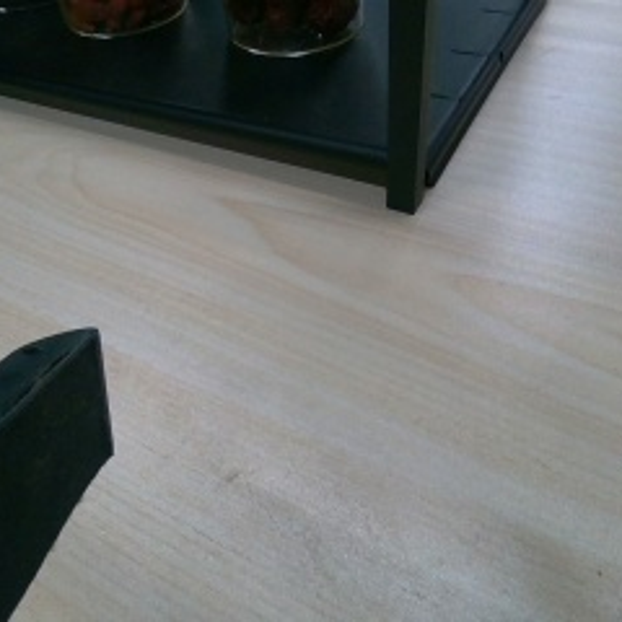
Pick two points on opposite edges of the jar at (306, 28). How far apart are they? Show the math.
True size ≈ 5.8 cm
Opposite edges: (231, 28), (358, 28)
Size in the image = 358 − 231 = 127 px
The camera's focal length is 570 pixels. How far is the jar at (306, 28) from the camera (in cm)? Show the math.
Depth = focal length × true size / size in the image = 570 × 5.8 / 127 = 26.0 cm
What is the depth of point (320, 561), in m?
0.118
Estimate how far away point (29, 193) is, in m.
0.213
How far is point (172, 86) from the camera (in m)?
0.244
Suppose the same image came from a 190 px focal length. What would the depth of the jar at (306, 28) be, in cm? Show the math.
Depth = focal length × true size / size in the image = 190 × 5.8 / 127 = 8.7 cm
